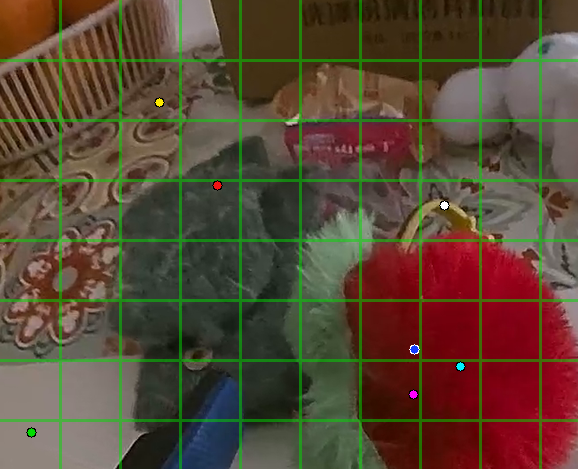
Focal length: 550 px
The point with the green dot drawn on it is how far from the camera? 0.198 m
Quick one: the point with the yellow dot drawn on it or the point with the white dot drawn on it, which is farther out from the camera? the point with the yellow dot drawn on it
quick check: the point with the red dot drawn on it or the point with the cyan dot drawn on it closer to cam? the point with the cyan dot drawn on it
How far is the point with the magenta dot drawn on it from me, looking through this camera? 0.116 m
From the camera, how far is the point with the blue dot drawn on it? 0.119 m
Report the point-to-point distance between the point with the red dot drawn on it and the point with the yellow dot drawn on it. 0.187 m
